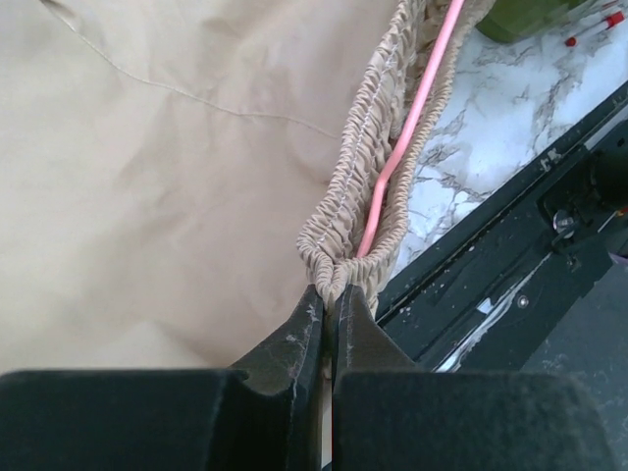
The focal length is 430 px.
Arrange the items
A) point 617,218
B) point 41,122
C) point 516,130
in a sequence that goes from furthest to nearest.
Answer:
point 617,218 → point 516,130 → point 41,122

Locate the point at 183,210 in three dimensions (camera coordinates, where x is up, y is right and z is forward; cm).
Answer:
(1.7, -8.8, 30.1)

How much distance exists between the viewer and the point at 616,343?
0.43 m

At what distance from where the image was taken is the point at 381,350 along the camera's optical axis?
0.282ft

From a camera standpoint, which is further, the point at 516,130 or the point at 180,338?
the point at 516,130

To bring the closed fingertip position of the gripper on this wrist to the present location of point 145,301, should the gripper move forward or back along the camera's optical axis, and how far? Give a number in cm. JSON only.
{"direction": "forward", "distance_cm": 13.9}

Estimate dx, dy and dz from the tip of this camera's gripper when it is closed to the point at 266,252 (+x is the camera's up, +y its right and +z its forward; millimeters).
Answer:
(8, -42, 164)

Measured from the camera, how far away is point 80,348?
27.3 centimetres

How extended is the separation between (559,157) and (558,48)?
0.13 meters

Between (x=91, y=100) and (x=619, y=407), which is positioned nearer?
(x=91, y=100)

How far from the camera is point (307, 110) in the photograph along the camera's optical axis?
1.115 feet

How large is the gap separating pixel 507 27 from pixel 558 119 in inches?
4.68

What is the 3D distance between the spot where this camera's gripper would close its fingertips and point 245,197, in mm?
182

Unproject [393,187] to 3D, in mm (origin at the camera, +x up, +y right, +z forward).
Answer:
(17, 29, 150)

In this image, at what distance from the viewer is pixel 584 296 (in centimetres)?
41.8

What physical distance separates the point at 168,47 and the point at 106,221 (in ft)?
0.42

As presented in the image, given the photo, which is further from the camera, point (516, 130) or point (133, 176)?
point (516, 130)

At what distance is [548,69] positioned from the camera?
1.449 feet

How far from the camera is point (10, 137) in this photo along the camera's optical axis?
274 mm

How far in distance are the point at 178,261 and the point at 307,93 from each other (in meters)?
0.16

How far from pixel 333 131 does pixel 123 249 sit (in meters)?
0.17

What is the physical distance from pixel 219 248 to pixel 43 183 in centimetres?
11.1

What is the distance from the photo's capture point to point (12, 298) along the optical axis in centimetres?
26.5

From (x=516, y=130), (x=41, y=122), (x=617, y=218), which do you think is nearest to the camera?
(x=41, y=122)

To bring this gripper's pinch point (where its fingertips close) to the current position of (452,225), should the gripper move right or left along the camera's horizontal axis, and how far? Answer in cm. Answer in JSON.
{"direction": "right", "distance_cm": 11.8}

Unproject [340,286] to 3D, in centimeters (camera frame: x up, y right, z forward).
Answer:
(-1.6, 0.8, 13.0)

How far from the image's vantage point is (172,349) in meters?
0.29
